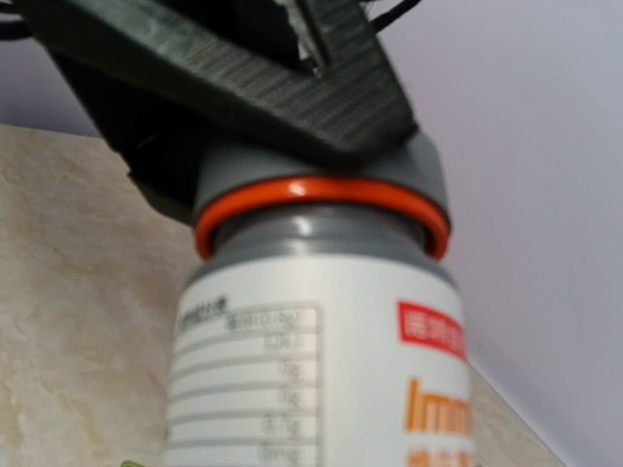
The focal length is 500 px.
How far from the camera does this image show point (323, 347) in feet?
0.21

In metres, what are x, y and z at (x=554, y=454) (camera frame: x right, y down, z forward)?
(0.291, 0.264, 0.535)

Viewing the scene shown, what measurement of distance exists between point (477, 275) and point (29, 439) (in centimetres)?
55.7

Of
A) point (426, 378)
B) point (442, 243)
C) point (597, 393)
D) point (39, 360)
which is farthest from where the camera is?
point (597, 393)

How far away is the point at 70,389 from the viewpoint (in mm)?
325

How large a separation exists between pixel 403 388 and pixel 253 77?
5.1 centimetres

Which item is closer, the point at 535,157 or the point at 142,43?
the point at 142,43

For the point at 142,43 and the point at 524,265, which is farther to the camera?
the point at 524,265

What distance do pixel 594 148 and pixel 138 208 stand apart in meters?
0.55

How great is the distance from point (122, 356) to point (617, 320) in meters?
0.52

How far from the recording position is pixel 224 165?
8.7 centimetres

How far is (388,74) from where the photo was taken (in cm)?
7.8

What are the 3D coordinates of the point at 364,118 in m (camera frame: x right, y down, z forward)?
(0.008, -0.018, 0.075)

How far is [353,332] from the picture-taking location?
0.07 metres

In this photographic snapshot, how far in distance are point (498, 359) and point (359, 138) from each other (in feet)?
2.06

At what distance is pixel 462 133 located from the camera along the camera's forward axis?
0.68 meters

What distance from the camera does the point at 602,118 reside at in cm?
54.0

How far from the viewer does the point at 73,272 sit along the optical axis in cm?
42.4

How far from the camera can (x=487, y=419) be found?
0.53 meters

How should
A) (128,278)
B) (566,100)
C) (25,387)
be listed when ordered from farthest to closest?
(566,100)
(128,278)
(25,387)

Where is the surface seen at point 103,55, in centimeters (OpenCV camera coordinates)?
(-3.7, -3.2, 8.2)

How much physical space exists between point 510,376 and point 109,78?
0.62 m

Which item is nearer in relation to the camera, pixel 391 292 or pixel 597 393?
pixel 391 292
